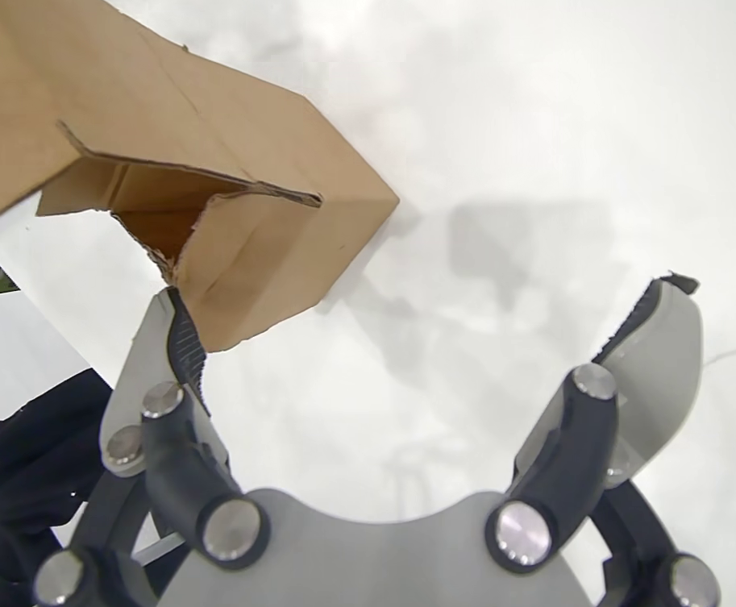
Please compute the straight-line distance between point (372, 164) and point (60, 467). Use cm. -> I'd say 94.1 cm.
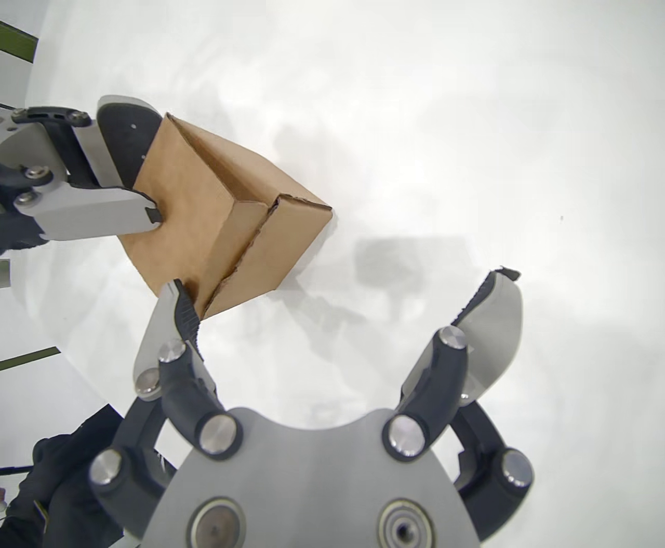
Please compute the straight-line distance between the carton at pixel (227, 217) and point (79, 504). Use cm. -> I'd say 106.1 cm.
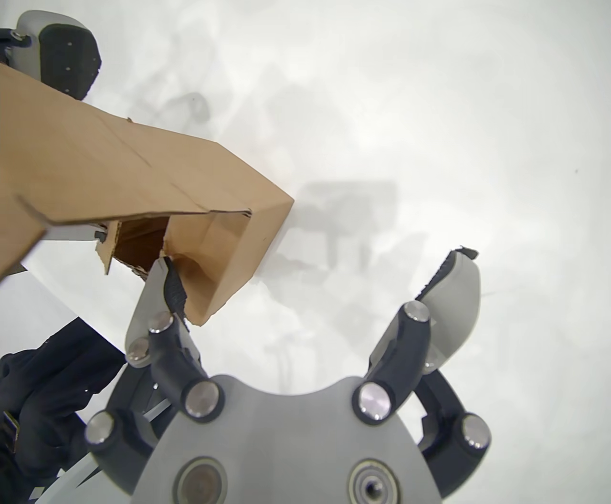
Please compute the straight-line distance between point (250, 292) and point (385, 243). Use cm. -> I'd say 12.6 cm.
